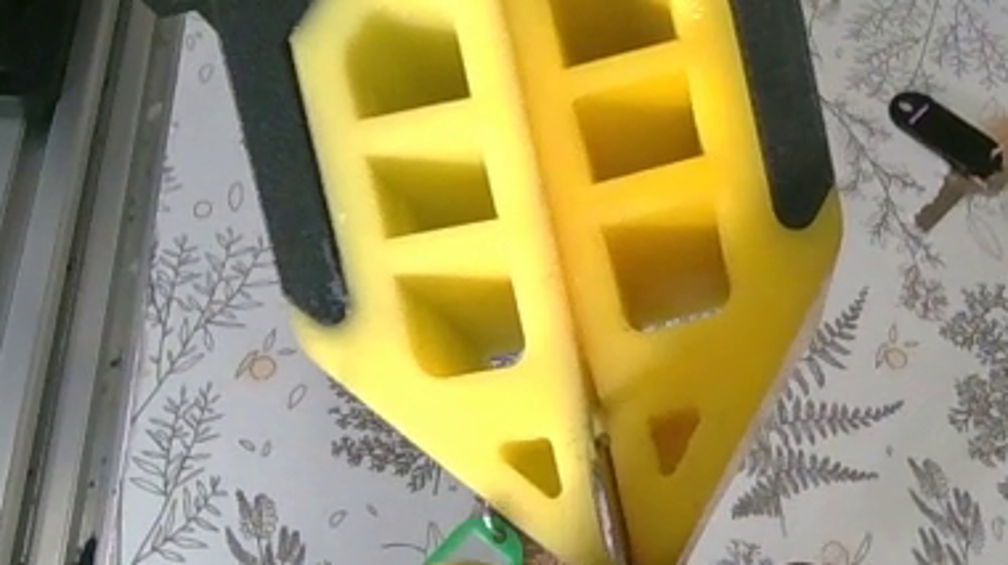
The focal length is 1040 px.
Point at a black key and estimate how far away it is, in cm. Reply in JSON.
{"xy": [945, 139], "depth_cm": 39.9}
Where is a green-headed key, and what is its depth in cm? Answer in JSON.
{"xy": [454, 545], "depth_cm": 29.0}
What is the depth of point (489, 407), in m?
0.091
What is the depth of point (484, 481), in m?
0.092
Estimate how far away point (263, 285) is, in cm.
32.8
